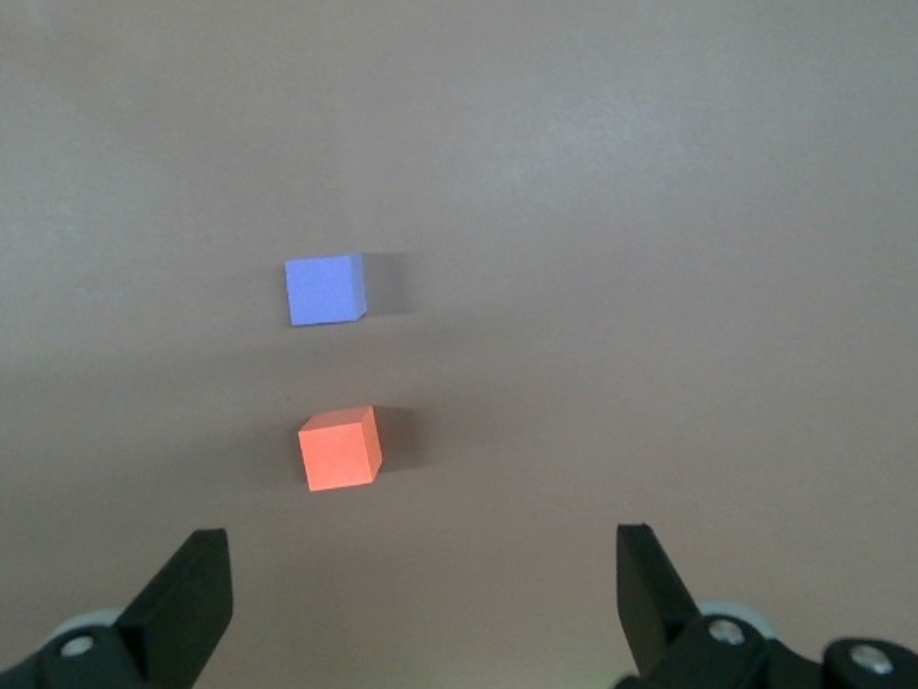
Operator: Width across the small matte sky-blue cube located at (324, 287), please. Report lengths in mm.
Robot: 68 mm
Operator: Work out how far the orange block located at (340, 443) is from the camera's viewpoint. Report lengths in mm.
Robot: The depth is 622 mm.
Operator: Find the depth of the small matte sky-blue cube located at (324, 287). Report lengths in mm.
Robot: Roughly 603 mm from the viewpoint.
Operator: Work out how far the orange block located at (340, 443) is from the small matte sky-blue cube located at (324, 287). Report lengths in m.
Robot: The distance is about 0.15 m.
